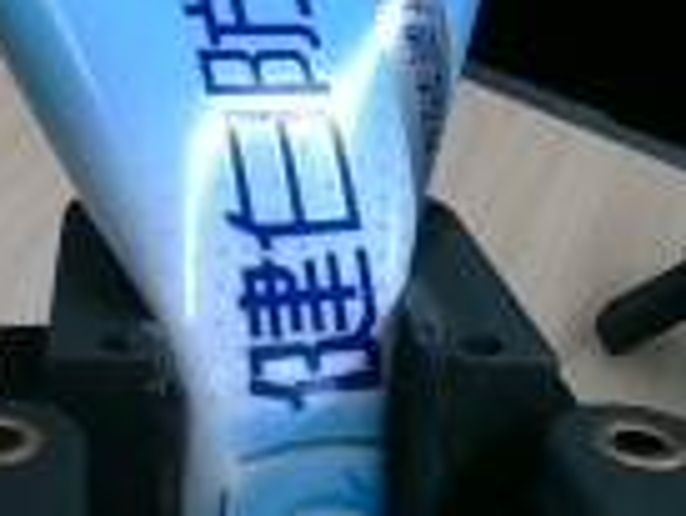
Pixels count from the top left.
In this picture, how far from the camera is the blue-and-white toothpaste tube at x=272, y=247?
8.4 centimeters.

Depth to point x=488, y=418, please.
7.9 centimeters.

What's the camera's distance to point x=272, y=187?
8.4 centimeters.

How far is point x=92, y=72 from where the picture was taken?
8.3 centimeters.

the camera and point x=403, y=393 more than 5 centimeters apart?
Yes.

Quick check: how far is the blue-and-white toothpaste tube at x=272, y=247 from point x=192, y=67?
1.5 centimeters.

